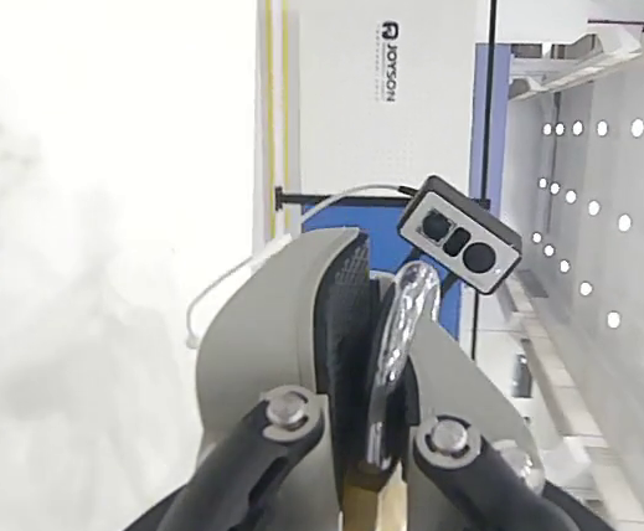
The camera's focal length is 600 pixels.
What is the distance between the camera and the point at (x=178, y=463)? Roughly 58 centimetres.
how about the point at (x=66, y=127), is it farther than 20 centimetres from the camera Yes.
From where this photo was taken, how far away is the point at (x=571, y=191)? Roughly 699 centimetres.
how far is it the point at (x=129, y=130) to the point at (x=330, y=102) Roughly 285 centimetres.
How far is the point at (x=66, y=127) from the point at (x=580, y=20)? Roughly 608 centimetres.
